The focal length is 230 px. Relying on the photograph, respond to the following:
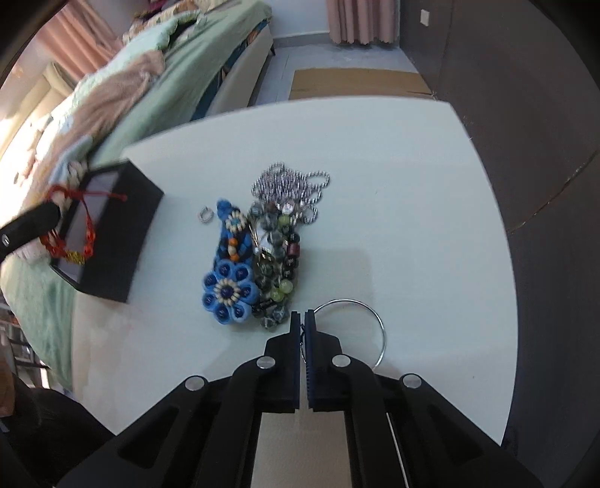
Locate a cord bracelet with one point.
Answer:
(71, 233)

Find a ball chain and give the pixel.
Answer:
(288, 183)

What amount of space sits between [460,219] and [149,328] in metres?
0.260

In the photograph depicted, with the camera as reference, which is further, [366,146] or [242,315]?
[366,146]

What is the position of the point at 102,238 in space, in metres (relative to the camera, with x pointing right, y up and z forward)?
(-0.159, 0.015, 0.134)

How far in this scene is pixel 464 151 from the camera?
152 millimetres

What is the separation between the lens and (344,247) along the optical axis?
0.150m

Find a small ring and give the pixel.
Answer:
(204, 216)

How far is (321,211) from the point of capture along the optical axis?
16.2 cm

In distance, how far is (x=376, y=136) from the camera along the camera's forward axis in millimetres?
174

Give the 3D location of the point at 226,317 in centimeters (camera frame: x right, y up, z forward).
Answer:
(-4.5, -3.6, 13.3)

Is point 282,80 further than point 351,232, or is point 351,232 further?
point 282,80

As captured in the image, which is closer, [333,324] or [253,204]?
[333,324]

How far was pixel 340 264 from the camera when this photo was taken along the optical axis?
14.7cm

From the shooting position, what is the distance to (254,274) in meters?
0.138

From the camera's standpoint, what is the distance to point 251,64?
73.0cm

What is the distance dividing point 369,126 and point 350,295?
0.152m

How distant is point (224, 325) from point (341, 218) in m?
0.110

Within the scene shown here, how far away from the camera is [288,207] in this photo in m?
0.165

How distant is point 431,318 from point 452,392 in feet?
0.178

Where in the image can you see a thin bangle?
(359, 322)
